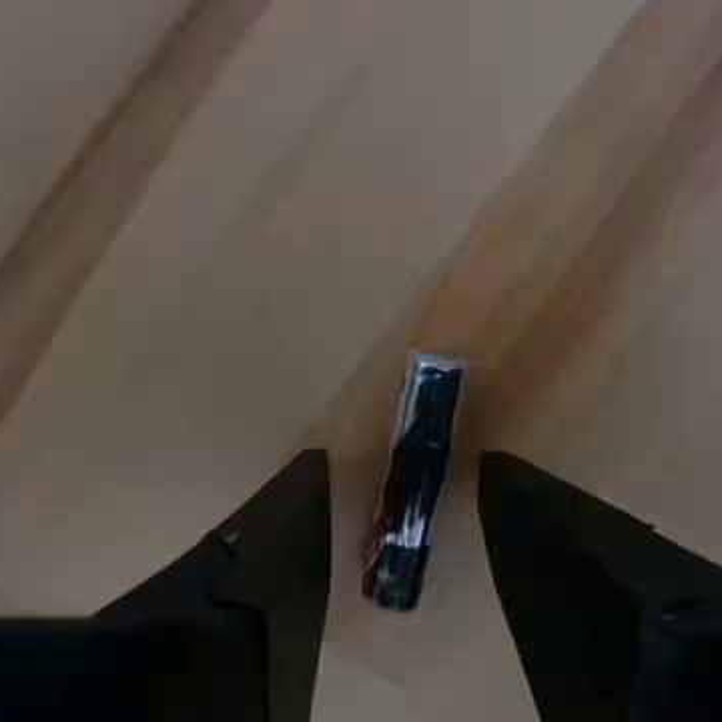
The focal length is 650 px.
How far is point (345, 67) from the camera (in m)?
0.097
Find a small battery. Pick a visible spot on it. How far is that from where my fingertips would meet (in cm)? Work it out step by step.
Where the fingertips would meet: at (405, 480), depth: about 11.0 cm
Small battery: at (414, 482), depth: about 10.8 cm
Ahead = object depth - fingertip depth = 10.8 - 11.0 = -0.2 cm
Right of the fingertips: about 0.1 cm
Down from the fingertips: about 0.0 cm
Distance = sqrt(ahead^2 + right^2 + down^2) = sqrt((-0.2)^2 + 0.1^2 + 0.0^2) = 0.2 cm
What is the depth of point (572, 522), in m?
0.078
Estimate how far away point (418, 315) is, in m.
0.106
